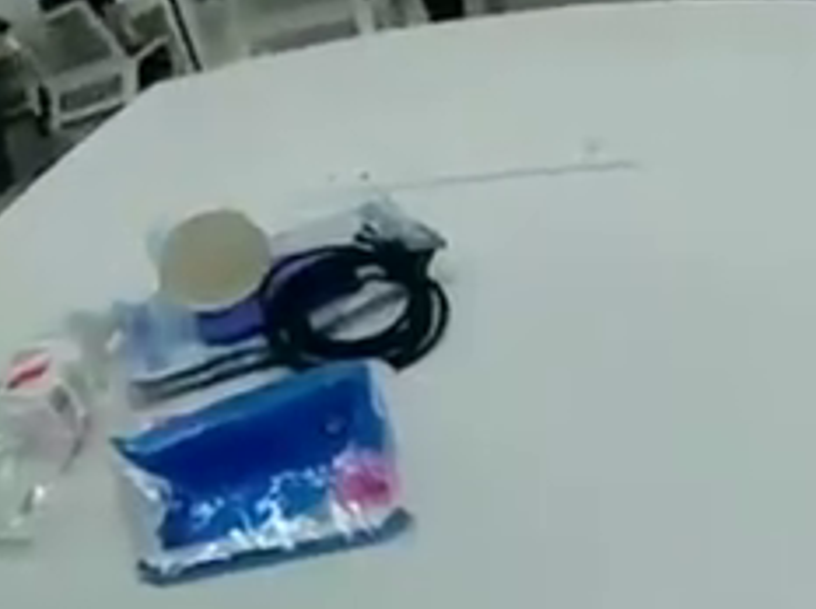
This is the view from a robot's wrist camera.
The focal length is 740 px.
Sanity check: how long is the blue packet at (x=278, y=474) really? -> Roughly 0.123m at its longest.
